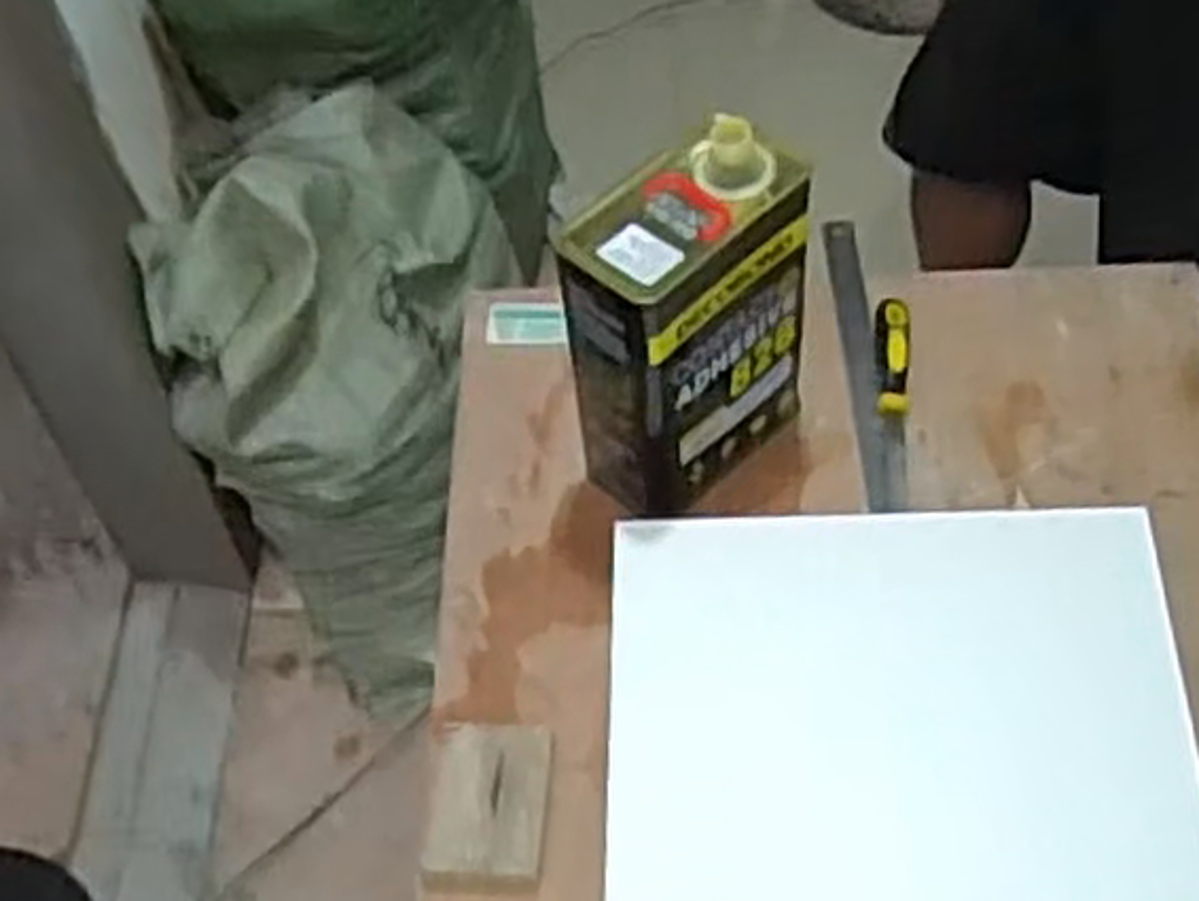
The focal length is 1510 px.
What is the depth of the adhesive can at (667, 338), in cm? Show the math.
Opposite edges: (705, 126), (685, 511)
Actual size ~ 27.5 cm
Apparent size = sqrt((705 - 685)**2 + (511 - 126)**2) = 386 px
Distance from the camera = focal length * actual size / apparent size = 1510 * 27.5 / 386 = 107.6 cm
